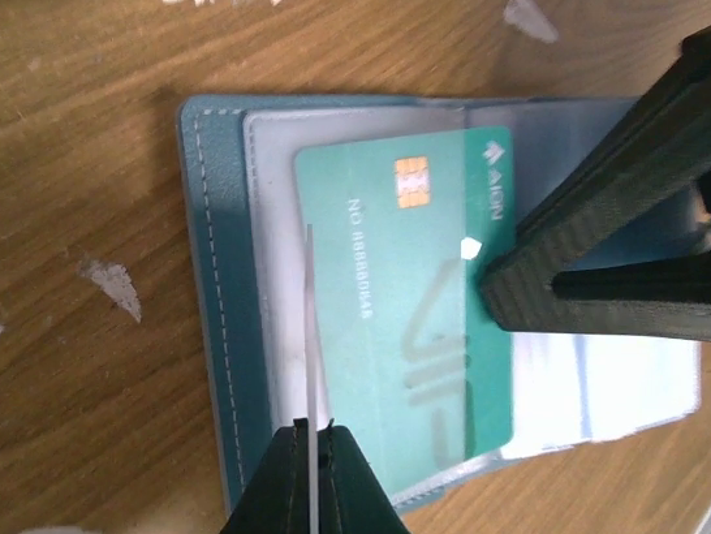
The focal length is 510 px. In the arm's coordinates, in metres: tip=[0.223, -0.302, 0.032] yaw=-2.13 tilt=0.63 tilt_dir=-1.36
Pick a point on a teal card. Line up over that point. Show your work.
Teal card: pixel (408, 212)
Spot straight below the gripper: (273, 429)
Offset right in the picture ≈ 0.030 m
Offset up in the picture ≈ 0.048 m
Picture right, in the arm's axes = (cos(yaw), sin(yaw)) = (cos(-2.13), sin(-2.13)) = (-0.531, -0.848)
Picture up, in the arm's axes = (-sin(yaw), cos(yaw)) = (0.848, -0.531)
Move = offset right × picture right + offset up × picture up = 0.030 × (-0.531, -0.848) + 0.048 × (0.848, -0.531) = (0.025, -0.051) m
Target = tip + move = (0.223, -0.302) + (0.025, -0.051) = (0.248, -0.353) m
Distance to move = √(0.025² + (-0.051)²) = 0.057 m
Lined up before the move (within 0.02 m)? 0.057 ≥ 0.02, so no
